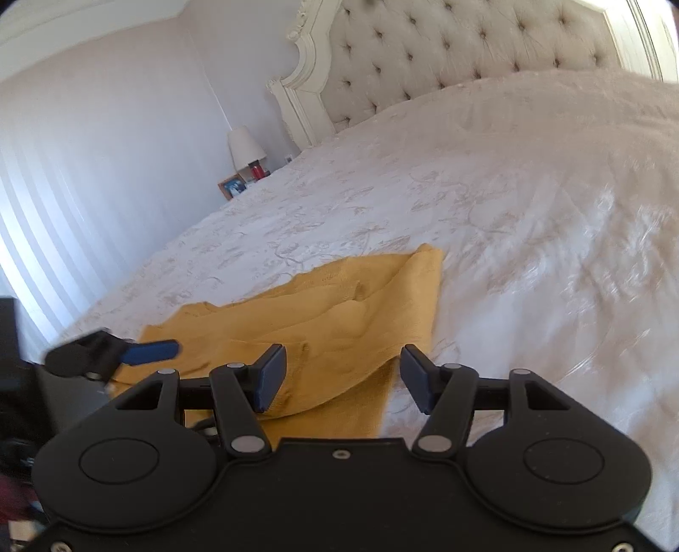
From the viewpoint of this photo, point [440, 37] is 86.7 cm away.
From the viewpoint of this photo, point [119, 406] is 6.5 cm away.
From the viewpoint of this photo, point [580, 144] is 36.7 cm away.
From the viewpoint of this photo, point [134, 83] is 128.2 cm away.
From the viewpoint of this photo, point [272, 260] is 49.9 cm away.
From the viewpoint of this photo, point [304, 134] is 149.2 cm away.
